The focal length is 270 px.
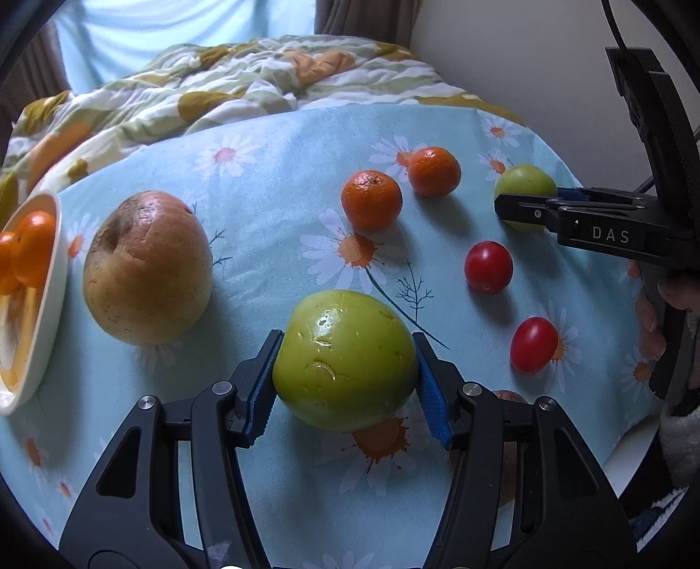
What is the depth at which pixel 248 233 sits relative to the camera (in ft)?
0.52

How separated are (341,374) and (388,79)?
0.81 m

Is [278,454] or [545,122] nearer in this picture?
[278,454]

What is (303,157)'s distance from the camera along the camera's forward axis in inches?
7.57

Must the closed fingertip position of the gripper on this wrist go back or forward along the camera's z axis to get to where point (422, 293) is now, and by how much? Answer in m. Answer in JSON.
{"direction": "forward", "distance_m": 0.021}

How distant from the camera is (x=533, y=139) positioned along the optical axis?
0.23 metres

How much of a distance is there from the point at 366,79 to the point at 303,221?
2.251ft

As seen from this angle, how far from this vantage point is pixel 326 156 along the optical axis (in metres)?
0.20

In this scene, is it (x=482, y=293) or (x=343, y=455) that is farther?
(x=482, y=293)

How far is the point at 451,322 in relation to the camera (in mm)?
146

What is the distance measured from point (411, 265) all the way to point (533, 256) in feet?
0.36

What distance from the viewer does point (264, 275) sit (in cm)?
14.6

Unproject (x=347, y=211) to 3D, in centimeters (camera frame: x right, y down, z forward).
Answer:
(-0.1, -3.3, 15.5)

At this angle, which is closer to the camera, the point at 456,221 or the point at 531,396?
the point at 531,396

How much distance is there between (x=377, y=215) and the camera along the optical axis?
150mm

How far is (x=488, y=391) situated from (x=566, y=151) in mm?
786

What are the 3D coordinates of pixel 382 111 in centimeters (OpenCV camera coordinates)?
(3.4, -15.7, 23.7)

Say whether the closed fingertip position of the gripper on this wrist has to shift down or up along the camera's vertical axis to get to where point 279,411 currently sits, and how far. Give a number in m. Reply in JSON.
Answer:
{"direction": "down", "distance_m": 0.035}

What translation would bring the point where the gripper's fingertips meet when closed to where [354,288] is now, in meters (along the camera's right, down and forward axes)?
(0.004, -0.024, 0.018)

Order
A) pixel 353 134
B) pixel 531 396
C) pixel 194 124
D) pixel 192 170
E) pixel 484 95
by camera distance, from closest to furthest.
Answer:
pixel 531 396
pixel 192 170
pixel 353 134
pixel 194 124
pixel 484 95

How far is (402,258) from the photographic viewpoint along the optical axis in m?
0.16

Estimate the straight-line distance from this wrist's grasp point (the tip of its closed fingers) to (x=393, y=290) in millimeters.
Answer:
40

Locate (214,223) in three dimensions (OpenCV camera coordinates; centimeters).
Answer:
(-8.6, -2.9, 15.8)

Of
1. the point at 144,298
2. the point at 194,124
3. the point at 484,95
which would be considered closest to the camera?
the point at 144,298

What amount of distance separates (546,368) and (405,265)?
0.12m

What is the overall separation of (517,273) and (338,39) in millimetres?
1145

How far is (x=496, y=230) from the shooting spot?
183 millimetres
